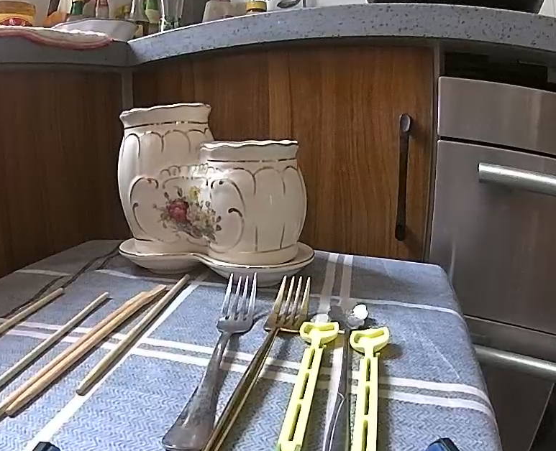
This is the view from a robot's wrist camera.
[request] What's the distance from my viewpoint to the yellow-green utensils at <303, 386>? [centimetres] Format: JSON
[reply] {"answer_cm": 20.6}
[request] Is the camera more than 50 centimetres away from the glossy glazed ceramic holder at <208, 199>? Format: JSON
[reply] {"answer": false}
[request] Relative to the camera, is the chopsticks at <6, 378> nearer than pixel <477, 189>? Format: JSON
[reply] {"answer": true}
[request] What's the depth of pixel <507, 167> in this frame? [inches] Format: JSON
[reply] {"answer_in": 16.9}
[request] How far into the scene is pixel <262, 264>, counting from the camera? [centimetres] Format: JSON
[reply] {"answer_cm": 35.7}
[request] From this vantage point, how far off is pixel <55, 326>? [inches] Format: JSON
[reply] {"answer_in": 11.1}
